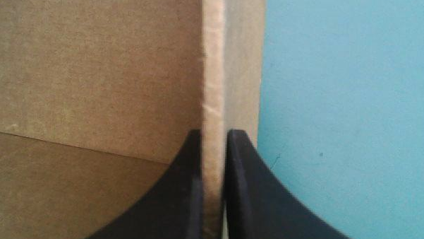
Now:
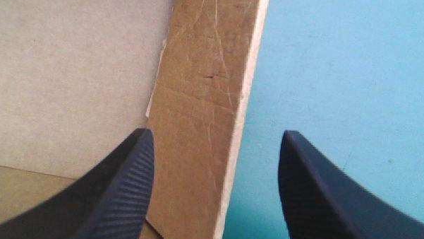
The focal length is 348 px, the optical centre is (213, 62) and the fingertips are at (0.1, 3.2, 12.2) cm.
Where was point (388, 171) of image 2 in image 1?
[319, 164]
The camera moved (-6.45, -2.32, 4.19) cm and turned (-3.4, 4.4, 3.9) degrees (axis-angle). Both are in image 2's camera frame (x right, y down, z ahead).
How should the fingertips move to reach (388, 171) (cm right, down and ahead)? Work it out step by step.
Same point in image 1: (319, 164)
Lens distortion: small
Corrected for the turn = (319, 164) rotated by (3.4, -4.4, -3.9) degrees = (295, 134)
Shift in x = 295 - 388 = -93 px
Pixels from centre = 295 - 213 = 82 px
Depth = (focal length * move right - pixels from centre * move ahead) / shift = (348 * (-6.45) - 82 * 4.19) / (-93) = (-2244.6 - 343.58) / (-93) = -2588.18 / (-93) = 27.8 cm
Right of the camera ~ 13.8 cm
Down from the camera ~ 8.5 cm
From the fingertips = (right, down, depth) - fingertips = (13.8, 8.5, 27.8) - (0.1, 3.2, 12.2) = (13.7, 5.3, 15.6) cm
Would the fingertips close on that exact spot? no
